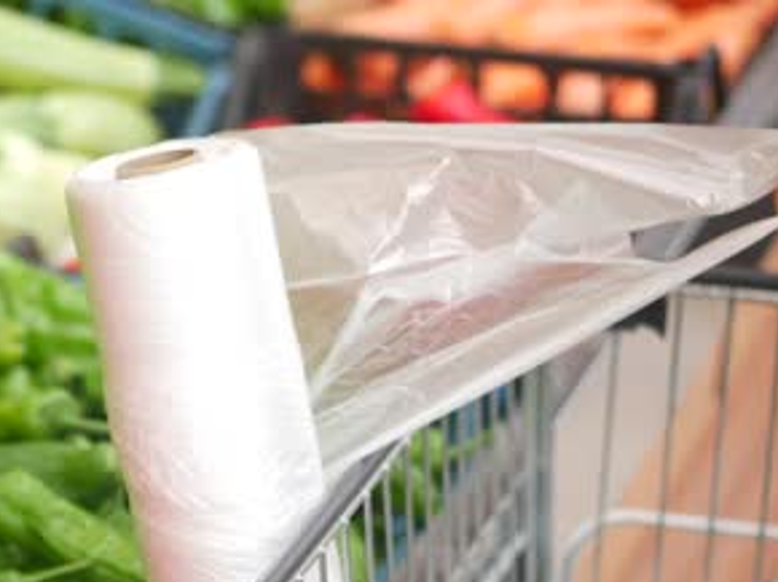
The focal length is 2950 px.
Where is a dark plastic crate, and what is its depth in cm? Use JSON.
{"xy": [395, 97], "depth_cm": 275.9}
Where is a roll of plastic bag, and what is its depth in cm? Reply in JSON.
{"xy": [205, 387], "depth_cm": 151.5}
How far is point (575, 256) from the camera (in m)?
1.60
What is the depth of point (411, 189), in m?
1.60
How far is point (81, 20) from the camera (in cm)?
292.7
